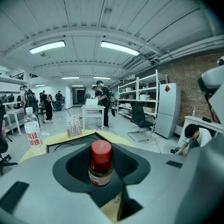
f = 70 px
Of point (56,144) and point (60,85), the more remote from the camera is point (60,85).
Point (97,99) lies at roughly 5.8 feet from the camera.
As the crow flies, point (60,85) to point (97,99) is 14.6 feet.
Measured point to point, point (65,103) and point (131,114) are 15.6 feet apart.
Seen from the camera, point (65,103) lies at a depth of 14.1 feet.
